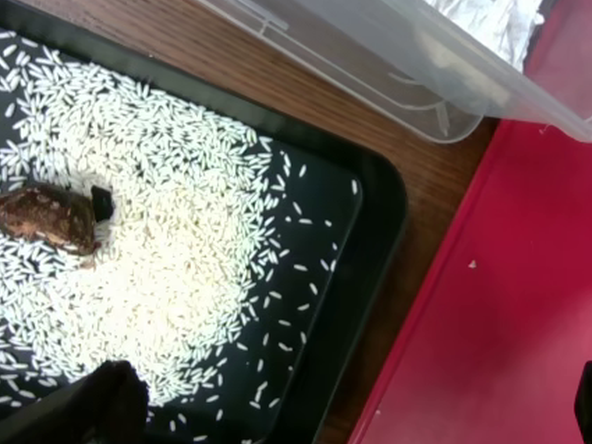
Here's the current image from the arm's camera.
claw tip to the black tray at (368,219) distance = 14.5 cm
